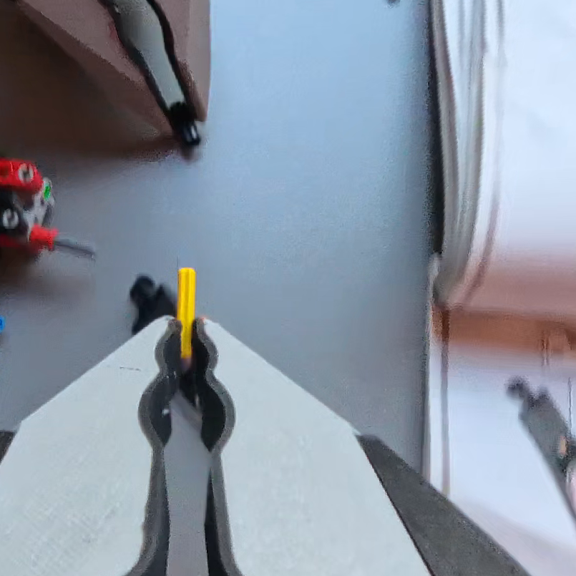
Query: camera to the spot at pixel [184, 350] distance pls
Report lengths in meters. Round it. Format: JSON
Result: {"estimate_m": 0.13}
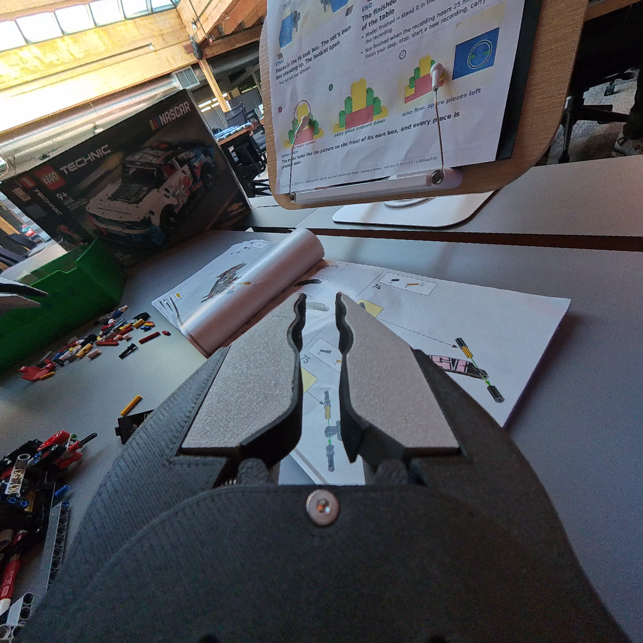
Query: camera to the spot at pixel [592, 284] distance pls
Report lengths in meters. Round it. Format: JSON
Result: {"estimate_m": 0.19}
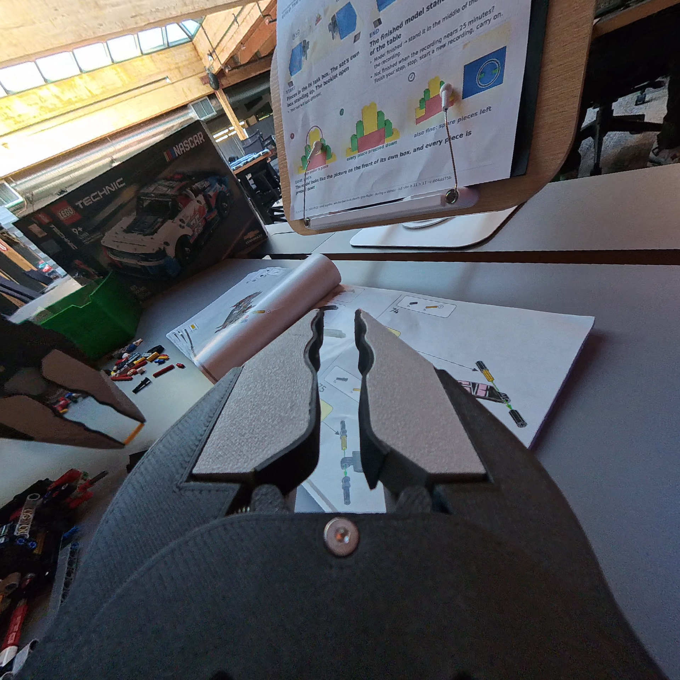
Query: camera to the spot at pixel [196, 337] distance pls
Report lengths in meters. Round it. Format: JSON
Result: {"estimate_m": 0.40}
